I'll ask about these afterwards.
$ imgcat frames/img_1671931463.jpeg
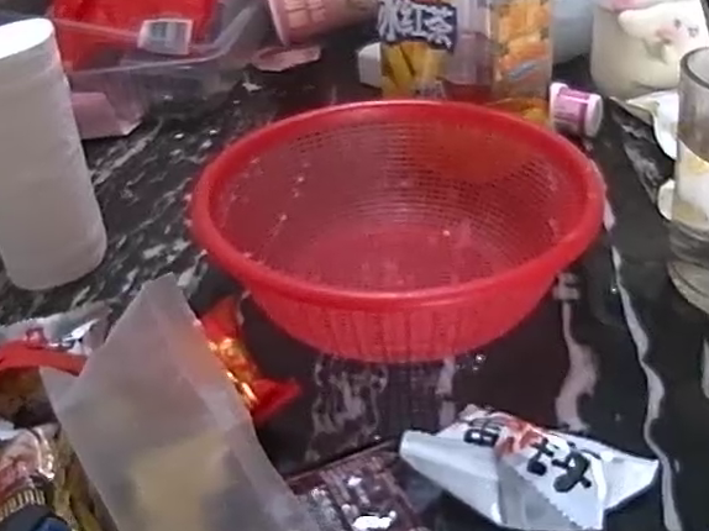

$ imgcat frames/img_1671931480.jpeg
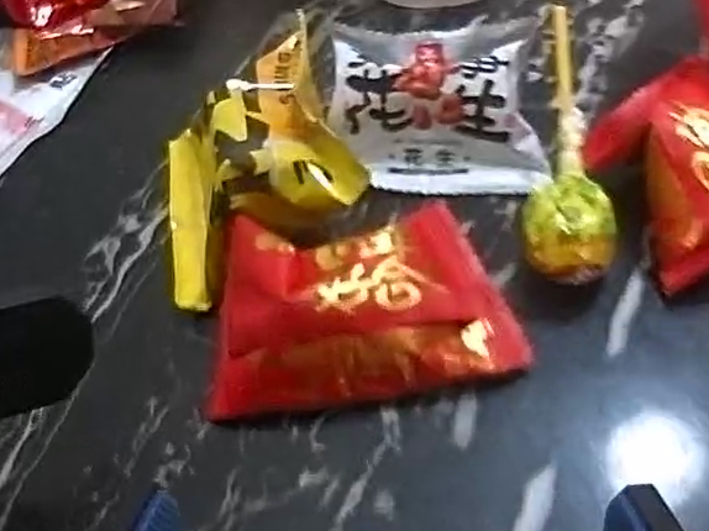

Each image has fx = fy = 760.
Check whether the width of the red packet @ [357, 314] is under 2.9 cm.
No
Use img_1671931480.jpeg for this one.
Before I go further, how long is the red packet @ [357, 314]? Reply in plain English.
It measures roughly 7.1 cm.
